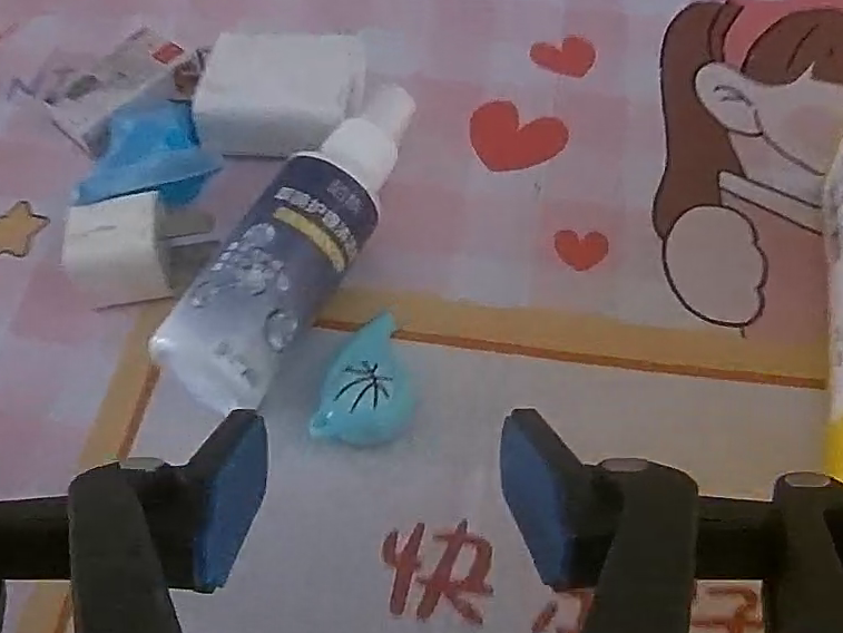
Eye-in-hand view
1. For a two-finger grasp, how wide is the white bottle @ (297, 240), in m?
0.03 m
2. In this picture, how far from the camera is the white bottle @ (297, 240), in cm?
22 cm
